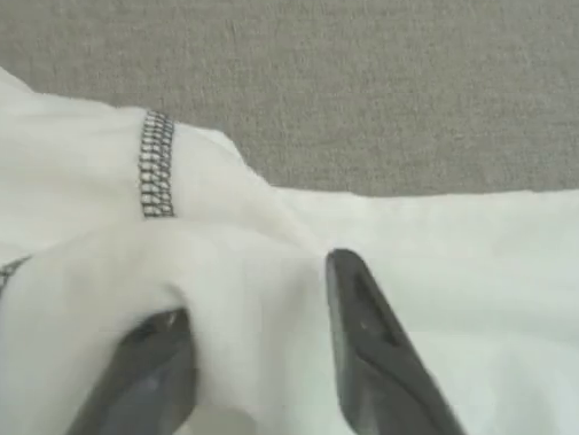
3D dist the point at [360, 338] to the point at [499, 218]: 0.114 m
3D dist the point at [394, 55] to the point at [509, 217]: 0.069 m
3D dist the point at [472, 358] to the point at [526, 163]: 0.073 m
